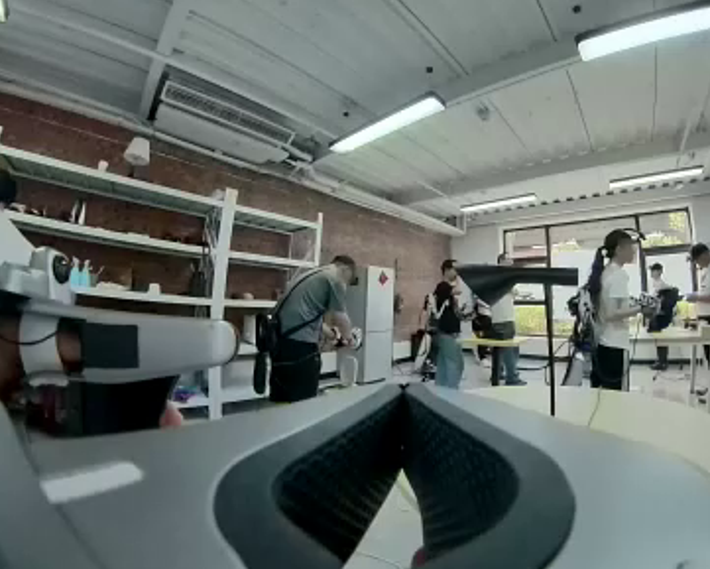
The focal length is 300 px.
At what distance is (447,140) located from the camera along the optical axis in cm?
272.5

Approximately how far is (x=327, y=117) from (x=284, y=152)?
1.814 feet

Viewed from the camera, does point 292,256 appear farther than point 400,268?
No

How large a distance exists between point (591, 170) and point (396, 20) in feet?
8.777

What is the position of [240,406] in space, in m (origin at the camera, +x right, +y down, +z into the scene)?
(-1.044, 1.112, 2.633)

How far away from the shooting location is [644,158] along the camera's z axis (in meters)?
1.983

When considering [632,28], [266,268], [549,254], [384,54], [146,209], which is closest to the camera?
[632,28]

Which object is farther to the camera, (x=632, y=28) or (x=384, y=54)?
(x=384, y=54)

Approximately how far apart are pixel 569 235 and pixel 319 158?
4077mm

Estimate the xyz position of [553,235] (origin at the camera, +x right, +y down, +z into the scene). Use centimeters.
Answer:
(331.3, -75.9, 422.5)

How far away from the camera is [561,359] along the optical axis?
393.6 cm

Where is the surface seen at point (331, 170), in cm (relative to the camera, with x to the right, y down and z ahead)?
(-33.8, -148.4, 372.3)

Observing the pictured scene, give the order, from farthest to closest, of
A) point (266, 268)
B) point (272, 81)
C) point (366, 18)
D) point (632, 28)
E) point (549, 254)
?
point (549, 254) > point (266, 268) > point (272, 81) > point (366, 18) > point (632, 28)

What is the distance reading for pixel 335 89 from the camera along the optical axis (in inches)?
82.66

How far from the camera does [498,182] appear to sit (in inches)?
129.33

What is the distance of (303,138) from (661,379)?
16.326ft

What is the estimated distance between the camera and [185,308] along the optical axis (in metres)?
2.680

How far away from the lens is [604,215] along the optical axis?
3.553 meters

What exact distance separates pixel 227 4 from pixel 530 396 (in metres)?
2.584

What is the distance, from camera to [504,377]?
3.173 m

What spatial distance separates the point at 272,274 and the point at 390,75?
89.83 inches

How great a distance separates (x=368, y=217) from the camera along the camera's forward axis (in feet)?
13.868

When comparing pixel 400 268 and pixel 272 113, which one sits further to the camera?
pixel 400 268
